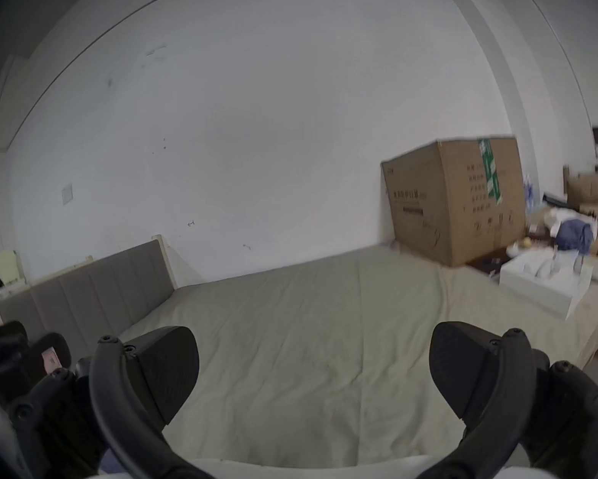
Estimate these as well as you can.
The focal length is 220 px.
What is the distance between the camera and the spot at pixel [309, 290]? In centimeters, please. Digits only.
89.2
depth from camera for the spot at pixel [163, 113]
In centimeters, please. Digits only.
114.8
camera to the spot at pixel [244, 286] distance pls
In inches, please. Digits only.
43.5
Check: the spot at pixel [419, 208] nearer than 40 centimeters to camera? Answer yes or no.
no
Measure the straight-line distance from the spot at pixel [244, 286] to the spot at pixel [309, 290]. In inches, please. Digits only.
15.5
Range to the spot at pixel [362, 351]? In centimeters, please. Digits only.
46.9
